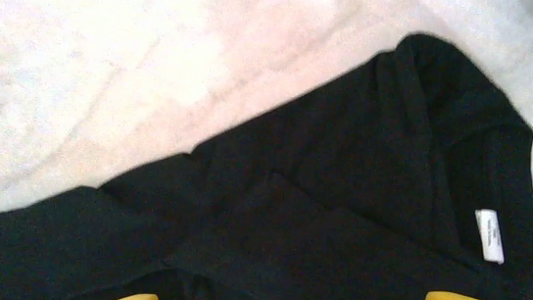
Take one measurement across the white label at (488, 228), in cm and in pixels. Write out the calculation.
Actual size ≈ 3.4 cm
Endpoints: (485, 208), (494, 262)
Apparent size = √((494 - 485)² + (262 - 208)²) = 55 px
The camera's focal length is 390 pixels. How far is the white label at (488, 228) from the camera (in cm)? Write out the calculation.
Distance = focal length × actual size / apparent size = 390 × 3.4 / 55 = 24.1 cm
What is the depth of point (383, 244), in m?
0.269
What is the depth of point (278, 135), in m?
0.320
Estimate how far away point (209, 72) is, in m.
0.369
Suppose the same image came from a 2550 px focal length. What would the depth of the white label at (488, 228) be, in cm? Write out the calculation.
Distance = focal length × actual size / apparent size = 2550 × 3.4 / 55 = 157.6 cm
